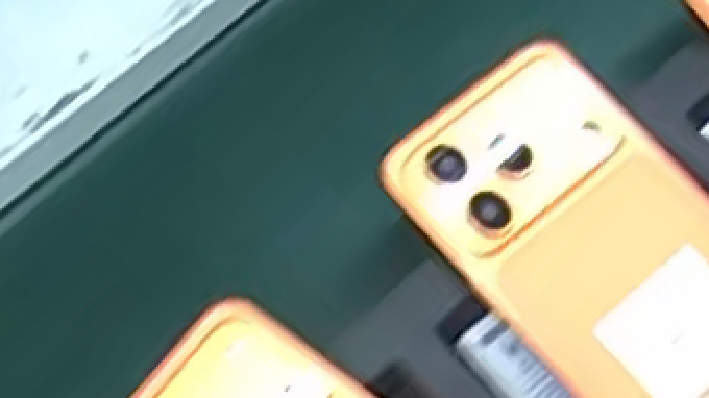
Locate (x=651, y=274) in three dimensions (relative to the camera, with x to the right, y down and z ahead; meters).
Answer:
(0.093, 0.024, 0.410)

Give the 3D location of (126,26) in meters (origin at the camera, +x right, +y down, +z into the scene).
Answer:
(-0.085, -0.065, 0.496)

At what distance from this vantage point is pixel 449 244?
414 mm

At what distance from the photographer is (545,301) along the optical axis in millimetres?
407

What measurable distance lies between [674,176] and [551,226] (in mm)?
44

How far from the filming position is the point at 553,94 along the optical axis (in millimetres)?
429

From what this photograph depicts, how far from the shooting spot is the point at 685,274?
41.0cm

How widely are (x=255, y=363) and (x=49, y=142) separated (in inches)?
5.12

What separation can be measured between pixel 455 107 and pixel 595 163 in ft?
0.16

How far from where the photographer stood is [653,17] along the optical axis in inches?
19.30

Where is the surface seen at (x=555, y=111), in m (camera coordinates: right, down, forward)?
(0.066, -0.028, 0.426)

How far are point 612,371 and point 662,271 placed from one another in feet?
0.12

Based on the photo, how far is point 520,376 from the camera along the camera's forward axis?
422mm

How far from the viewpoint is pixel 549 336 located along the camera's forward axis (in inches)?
15.94

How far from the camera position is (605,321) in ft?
1.33

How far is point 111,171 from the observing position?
471mm
